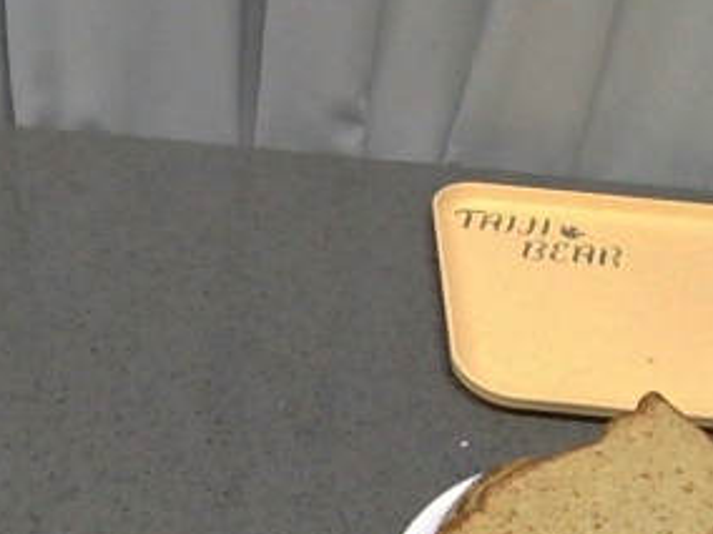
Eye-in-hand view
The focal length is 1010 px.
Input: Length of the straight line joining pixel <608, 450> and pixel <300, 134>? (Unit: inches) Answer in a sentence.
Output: The distance of pixel <608, 450> from pixel <300, 134> is about 16 inches.
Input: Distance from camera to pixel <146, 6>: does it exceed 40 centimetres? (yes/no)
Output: yes
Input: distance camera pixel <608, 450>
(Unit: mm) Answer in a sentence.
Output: The z-distance from the camera to pixel <608, 450> is 406 millimetres.
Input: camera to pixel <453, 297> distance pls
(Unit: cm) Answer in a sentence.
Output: Pixel <453, 297> sits 62 centimetres from the camera.
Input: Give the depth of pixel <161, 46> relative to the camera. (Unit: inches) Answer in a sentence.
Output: In this image, the depth of pixel <161, 46> is roughly 28 inches.
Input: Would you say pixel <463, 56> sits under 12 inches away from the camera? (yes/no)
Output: no
